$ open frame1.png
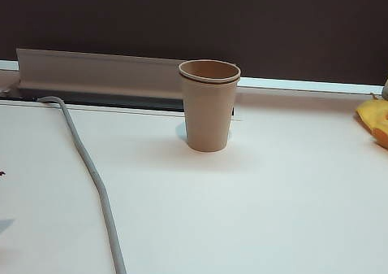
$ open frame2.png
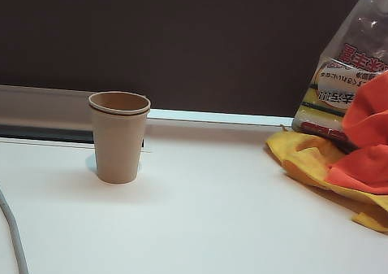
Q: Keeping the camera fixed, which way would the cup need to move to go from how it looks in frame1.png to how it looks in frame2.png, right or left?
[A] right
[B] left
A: B
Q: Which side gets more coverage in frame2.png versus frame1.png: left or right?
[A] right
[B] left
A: A
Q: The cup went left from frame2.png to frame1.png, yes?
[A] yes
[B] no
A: B
